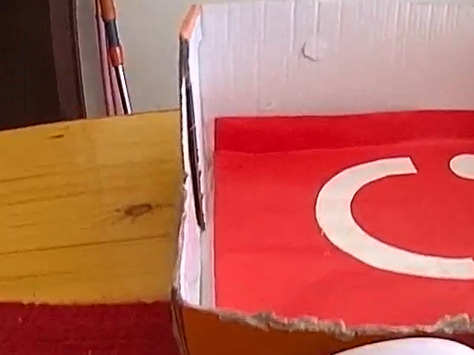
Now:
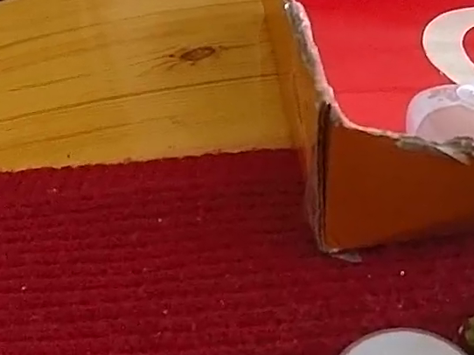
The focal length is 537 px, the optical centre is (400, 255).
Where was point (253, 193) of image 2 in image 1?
[155, 336]
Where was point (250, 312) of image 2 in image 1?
out of view
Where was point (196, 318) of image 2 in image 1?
out of view
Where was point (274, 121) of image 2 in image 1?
hidden
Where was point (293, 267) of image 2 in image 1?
out of view
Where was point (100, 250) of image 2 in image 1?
out of view
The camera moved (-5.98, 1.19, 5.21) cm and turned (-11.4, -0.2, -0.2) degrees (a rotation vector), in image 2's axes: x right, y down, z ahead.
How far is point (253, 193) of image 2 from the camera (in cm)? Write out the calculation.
In image 1: (155, 336)
Lens distortion: too large to triangulate
Depth by eye ≈ 17.0 cm
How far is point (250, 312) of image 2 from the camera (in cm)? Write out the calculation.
In image 1: out of view, so can't triangulate
Depth by eye ≈ 13.9 cm
